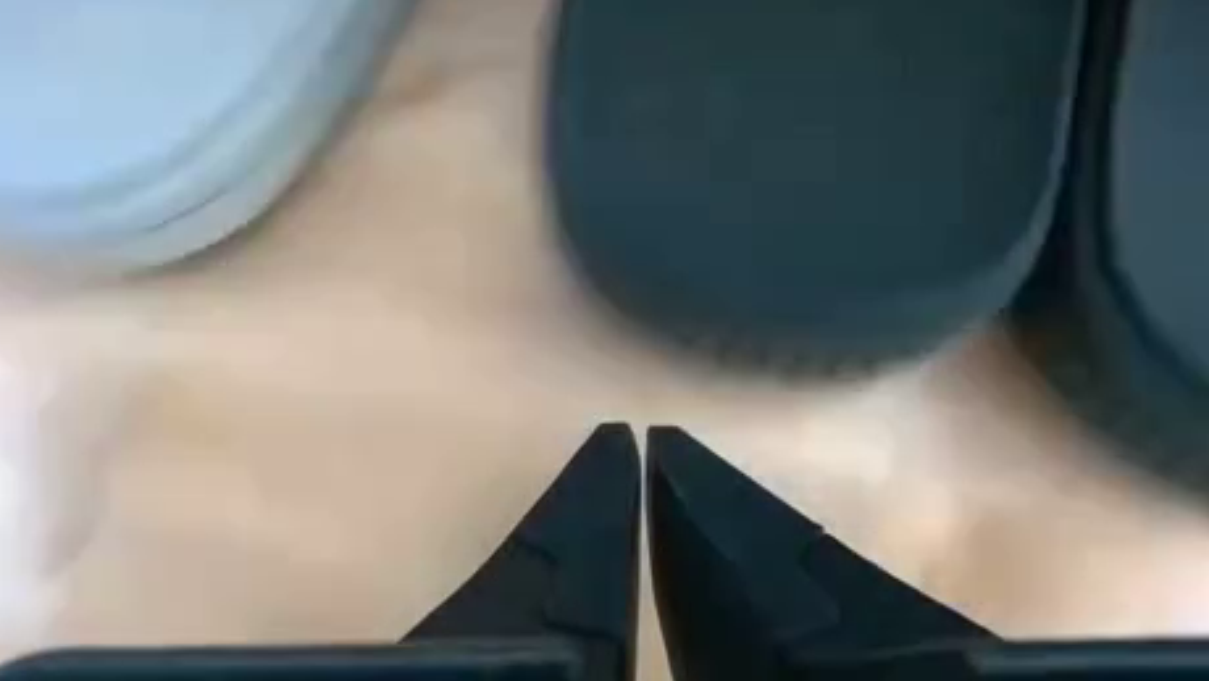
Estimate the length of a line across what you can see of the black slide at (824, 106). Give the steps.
Actual size ≈ 7.7 cm
Edge pixels: (550, 106), (1063, 106)
Apparent size = 1063 - 550 = 513 px
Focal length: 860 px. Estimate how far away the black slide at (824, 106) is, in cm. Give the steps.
Distance = focal length * actual size / apparent size = 860 * 7.7 / 513 = 12.9 cm
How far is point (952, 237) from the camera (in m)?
0.121
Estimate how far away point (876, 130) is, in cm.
12.8
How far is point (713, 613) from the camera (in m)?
0.073
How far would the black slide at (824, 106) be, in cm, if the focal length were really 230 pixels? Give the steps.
Distance = focal length * actual size / apparent size = 230 * 7.7 / 513 = 3.5 cm
